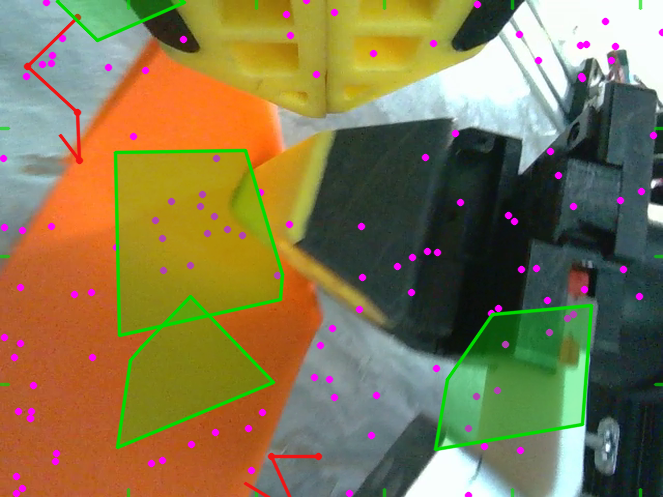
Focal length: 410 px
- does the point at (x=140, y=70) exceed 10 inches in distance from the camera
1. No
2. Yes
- 1. No
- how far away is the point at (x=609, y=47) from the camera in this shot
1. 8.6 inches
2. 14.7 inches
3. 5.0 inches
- 2. 14.7 inches
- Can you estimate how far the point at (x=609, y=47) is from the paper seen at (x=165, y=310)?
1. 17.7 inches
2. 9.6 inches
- 1. 17.7 inches
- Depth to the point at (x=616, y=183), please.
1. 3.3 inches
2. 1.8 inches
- 1. 3.3 inches
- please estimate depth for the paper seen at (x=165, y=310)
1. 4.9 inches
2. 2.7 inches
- 1. 4.9 inches
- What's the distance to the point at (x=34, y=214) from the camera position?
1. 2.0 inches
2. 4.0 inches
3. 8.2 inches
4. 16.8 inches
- 2. 4.0 inches
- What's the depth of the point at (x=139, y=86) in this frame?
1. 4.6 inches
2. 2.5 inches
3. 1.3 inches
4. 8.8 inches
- 1. 4.6 inches
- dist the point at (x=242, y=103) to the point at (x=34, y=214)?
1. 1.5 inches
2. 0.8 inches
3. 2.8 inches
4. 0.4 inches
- 3. 2.8 inches
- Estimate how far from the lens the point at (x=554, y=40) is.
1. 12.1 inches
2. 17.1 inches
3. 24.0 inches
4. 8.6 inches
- 1. 12.1 inches
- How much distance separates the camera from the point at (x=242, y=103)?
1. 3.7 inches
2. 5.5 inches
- 2. 5.5 inches
